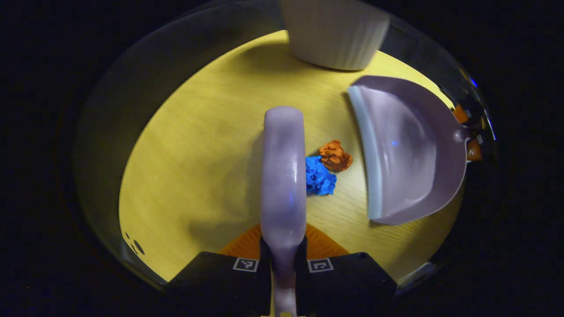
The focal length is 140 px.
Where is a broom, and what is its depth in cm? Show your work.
Location: (283, 176)
Endpoints: (260, 211), (306, 211)
Size in the image = 306 - 260 = 46 px
Real size ≈ 3.8 cm
Depth = focal length · real size / size in the image = 140 · 3.8 / 46 = 11.6 cm
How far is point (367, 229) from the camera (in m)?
0.136
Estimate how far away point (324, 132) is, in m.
0.167
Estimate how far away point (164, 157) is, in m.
0.163
